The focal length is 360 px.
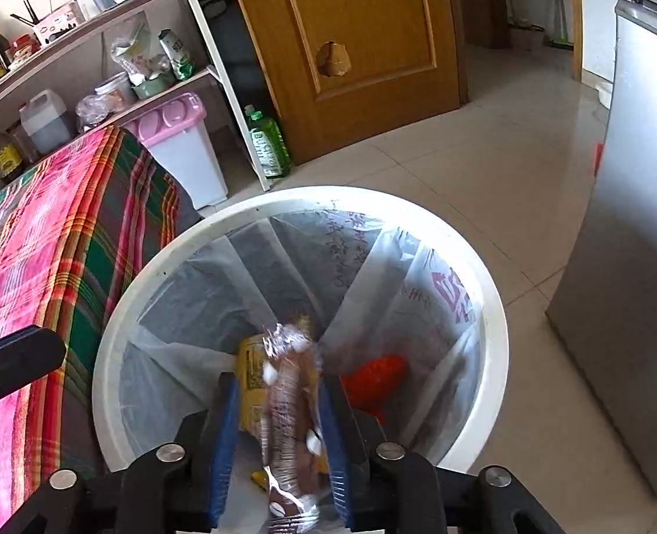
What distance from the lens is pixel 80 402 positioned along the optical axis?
153 millimetres

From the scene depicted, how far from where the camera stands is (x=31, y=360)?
10.0 centimetres

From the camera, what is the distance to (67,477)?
0.174 ft

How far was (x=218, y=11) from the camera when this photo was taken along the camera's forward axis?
98.4 centimetres

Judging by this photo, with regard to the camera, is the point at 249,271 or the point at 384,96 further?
the point at 384,96

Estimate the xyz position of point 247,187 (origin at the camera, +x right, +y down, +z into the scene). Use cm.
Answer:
(-26.1, -26.7, 114.9)

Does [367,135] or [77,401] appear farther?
[367,135]

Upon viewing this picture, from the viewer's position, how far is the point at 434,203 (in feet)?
3.135

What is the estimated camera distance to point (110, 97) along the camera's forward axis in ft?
3.040

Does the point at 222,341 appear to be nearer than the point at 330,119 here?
Yes

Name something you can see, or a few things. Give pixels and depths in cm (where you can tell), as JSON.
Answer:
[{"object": "pink-lidded bin", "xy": [180, 149], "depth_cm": 94.4}, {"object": "orange scrap", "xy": [375, 379], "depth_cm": 28.0}, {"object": "brown wrapper", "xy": [290, 428]}]

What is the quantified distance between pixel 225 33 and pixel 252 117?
1.033 ft

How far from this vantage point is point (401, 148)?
1173mm

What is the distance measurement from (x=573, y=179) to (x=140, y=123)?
56.54 inches

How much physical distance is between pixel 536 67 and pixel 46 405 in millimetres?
2584

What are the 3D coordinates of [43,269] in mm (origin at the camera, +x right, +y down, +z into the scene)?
(-206, -3, 202)

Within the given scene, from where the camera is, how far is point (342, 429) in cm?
8.6

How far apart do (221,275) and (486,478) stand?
24.9 cm
